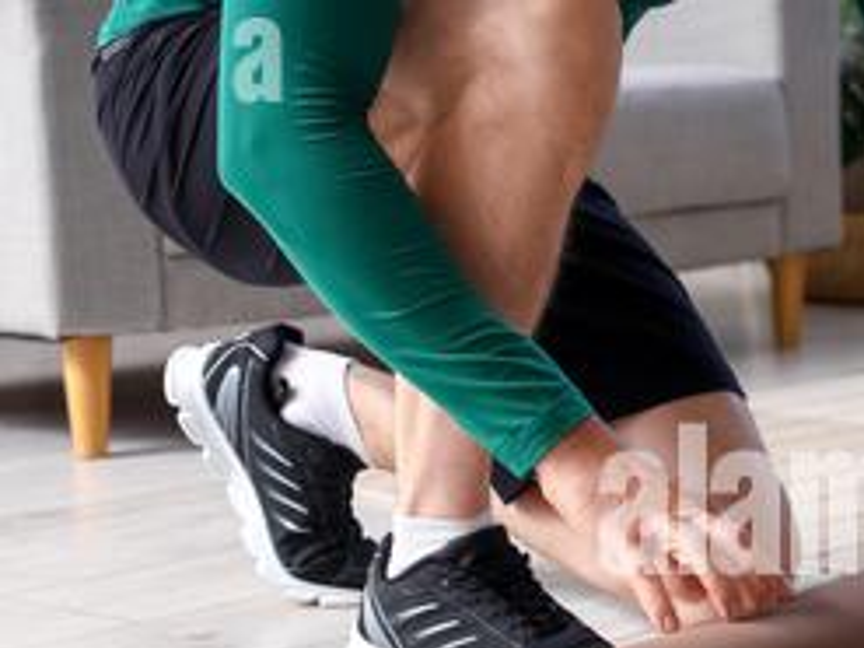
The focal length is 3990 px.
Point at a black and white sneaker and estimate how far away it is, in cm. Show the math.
Pixel: (274, 467)
Endpoints: (208, 348), (348, 604)
Span in pixels = √((348 − 208)² + (604 − 348)²) = 292 px
True span ≈ 24.9 cm
Distance from the camera = focal length × true span ÷ span in pixels = 3990 × 24.9 ÷ 292 = 340.2 cm
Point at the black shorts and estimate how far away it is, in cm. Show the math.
Pixel: (592, 278)
Endpoints: (96, 89), (739, 390)
Span in pixels = √((739 − 96)² + (390 − 89)²) = 710 px
True span ≈ 58.8 cm
Distance from the camera = focal length × true span ÷ span in pixels = 3990 × 58.8 ÷ 710 = 330.4 cm
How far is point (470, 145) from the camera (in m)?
2.883
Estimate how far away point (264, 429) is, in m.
3.408
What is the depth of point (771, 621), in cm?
276.7
